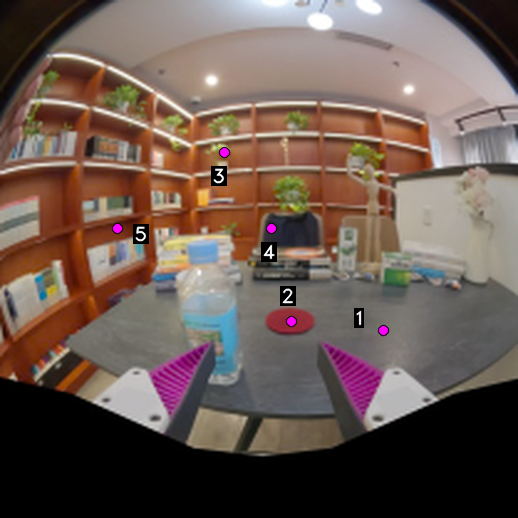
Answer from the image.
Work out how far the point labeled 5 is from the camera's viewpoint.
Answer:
1.58 meters
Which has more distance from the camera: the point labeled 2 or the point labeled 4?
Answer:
The point labeled 4
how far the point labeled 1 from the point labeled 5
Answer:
1.96 meters
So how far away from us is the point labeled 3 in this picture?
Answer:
2.39 meters
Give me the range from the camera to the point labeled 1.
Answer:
0.30 meters
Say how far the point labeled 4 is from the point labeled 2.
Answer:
0.90 meters
